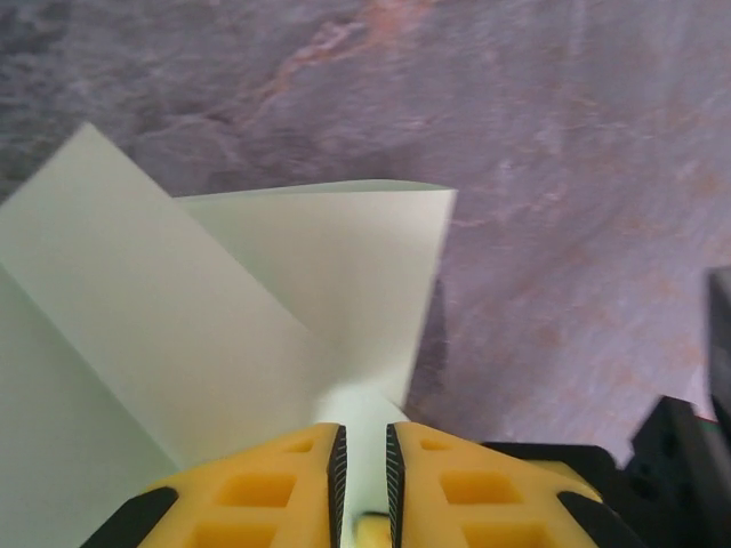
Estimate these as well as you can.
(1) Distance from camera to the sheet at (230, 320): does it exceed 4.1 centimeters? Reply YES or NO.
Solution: YES
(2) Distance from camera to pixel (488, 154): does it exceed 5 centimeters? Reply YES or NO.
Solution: YES
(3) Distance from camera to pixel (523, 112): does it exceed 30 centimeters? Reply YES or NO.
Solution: NO
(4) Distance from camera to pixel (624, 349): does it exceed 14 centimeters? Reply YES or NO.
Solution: YES
